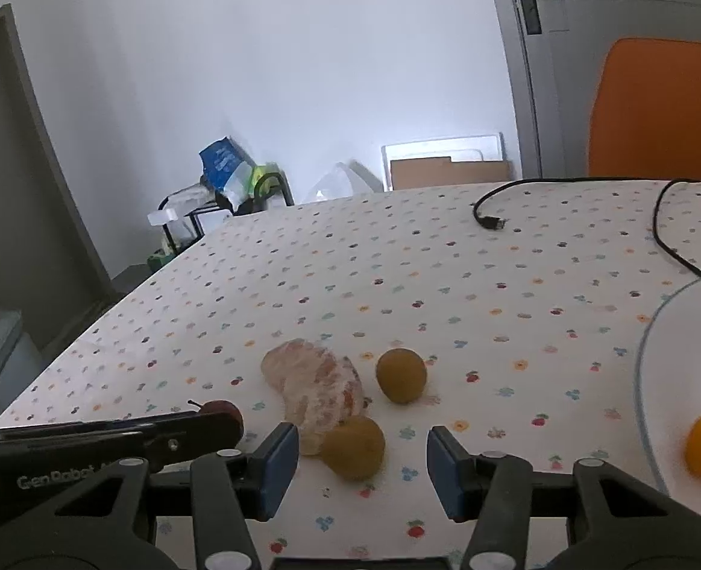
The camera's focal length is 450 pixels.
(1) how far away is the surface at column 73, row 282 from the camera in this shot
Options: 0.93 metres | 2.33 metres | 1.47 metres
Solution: 2.33 metres
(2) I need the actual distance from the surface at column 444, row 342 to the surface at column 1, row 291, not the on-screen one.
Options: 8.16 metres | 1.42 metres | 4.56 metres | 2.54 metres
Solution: 2.54 metres
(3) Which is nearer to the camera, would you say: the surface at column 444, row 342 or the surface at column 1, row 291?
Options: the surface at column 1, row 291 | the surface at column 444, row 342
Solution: the surface at column 444, row 342
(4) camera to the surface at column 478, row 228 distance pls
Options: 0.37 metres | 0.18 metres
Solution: 0.37 metres
